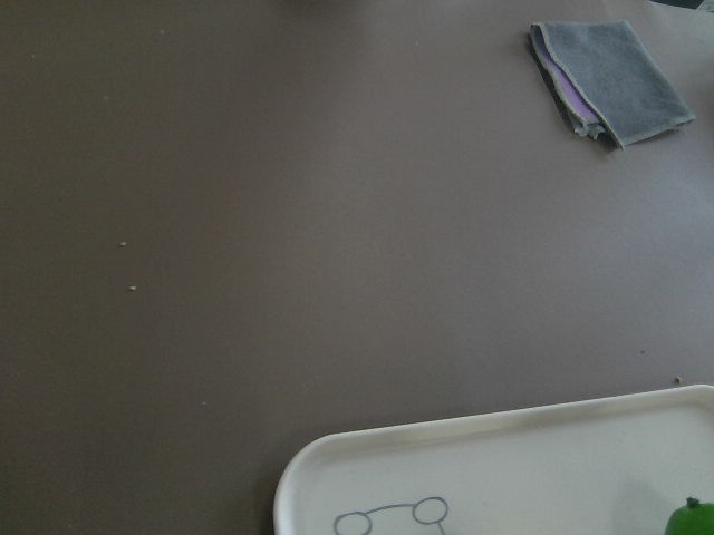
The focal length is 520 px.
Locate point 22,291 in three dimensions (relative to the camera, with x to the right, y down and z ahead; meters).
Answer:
(-0.168, 0.010, 0.260)

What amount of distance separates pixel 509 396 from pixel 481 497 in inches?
2.40

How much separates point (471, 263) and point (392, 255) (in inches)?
2.16

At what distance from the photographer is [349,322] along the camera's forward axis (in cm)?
30.0

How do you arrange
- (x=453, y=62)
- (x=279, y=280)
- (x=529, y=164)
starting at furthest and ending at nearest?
(x=453, y=62) > (x=529, y=164) > (x=279, y=280)

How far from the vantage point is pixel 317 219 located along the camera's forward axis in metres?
0.325

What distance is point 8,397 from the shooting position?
23.8cm

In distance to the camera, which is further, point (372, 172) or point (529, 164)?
point (529, 164)

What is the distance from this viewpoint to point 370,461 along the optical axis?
26.6cm

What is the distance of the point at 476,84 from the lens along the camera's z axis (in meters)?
0.423

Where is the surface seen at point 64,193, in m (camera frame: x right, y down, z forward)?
(-0.163, -0.043, 0.288)

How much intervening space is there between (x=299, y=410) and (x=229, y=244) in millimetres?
103

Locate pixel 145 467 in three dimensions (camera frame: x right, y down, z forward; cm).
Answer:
(-9.8, 9.1, 24.0)

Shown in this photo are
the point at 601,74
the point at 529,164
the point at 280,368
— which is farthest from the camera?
the point at 601,74

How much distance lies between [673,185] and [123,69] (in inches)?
16.97

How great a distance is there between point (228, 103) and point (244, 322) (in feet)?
0.512

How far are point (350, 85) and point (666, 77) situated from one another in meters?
0.331

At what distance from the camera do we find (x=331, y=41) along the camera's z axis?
39.9 centimetres

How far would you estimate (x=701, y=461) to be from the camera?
31.8cm

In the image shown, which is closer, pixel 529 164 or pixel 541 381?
pixel 541 381

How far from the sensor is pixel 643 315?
361 mm

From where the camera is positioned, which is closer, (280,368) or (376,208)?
(280,368)

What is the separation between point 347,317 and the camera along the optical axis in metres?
0.301
